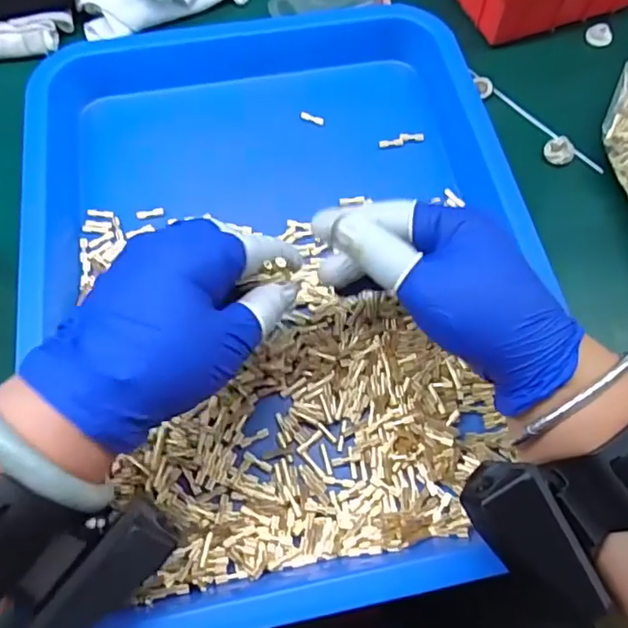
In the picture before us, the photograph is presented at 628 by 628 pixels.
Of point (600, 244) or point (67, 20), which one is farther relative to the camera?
point (67, 20)

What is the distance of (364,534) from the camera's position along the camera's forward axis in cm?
28.7

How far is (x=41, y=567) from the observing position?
21.5cm

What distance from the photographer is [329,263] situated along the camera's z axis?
29.0cm

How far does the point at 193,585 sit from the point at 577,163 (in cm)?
36.4

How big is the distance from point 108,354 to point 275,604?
0.505 feet

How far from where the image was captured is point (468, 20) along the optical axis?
0.453 meters

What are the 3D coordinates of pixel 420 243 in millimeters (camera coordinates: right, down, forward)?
(49, -32, 253)

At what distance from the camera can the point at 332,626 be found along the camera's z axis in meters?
0.352

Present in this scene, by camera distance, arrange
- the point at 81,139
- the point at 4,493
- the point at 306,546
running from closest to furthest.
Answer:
the point at 4,493 → the point at 306,546 → the point at 81,139

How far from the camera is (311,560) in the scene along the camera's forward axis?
0.283m

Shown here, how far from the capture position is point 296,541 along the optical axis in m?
0.288

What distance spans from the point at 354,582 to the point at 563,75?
399 mm

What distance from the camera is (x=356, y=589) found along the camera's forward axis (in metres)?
0.270

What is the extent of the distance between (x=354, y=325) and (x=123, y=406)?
0.164m

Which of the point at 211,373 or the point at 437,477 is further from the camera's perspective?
the point at 437,477

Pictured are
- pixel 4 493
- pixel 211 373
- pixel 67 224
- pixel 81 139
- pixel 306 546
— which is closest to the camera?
pixel 4 493

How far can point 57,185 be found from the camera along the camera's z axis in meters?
0.363

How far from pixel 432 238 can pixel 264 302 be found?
0.081 metres

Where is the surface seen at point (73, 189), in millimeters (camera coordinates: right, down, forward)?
(-159, -82, 376)

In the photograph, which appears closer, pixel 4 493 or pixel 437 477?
pixel 4 493

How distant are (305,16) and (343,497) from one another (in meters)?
0.340

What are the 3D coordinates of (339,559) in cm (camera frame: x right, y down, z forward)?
(1.3, 12.3, 28.4)
